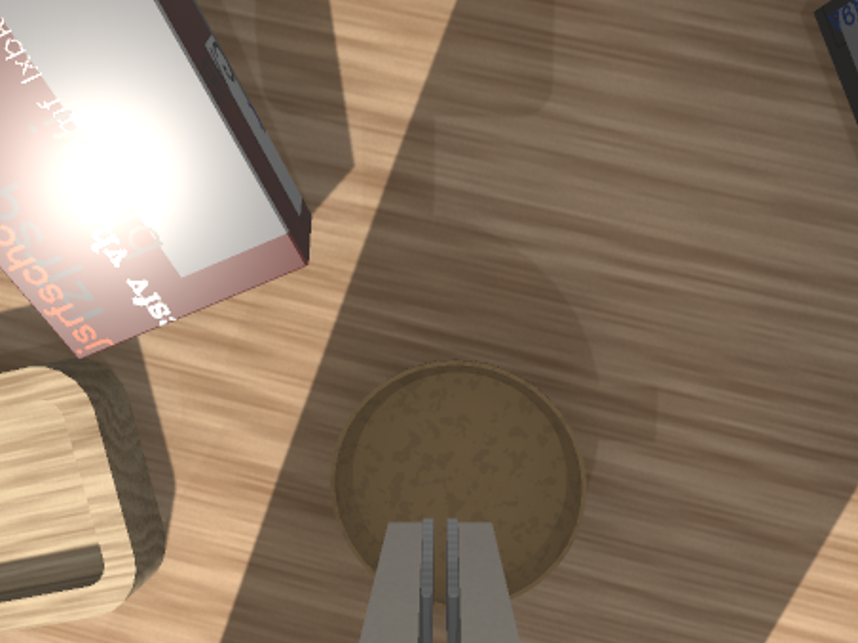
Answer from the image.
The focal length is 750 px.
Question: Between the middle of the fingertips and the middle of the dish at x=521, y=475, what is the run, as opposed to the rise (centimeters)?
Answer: 0.9

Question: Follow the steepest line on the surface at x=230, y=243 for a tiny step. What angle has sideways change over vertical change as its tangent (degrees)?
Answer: 60

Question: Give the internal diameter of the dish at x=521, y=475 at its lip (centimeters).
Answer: 5.4

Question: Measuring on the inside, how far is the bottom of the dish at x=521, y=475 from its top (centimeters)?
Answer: 0.7

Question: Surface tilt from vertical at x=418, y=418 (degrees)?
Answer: 90

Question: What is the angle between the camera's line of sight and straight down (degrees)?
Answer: 7

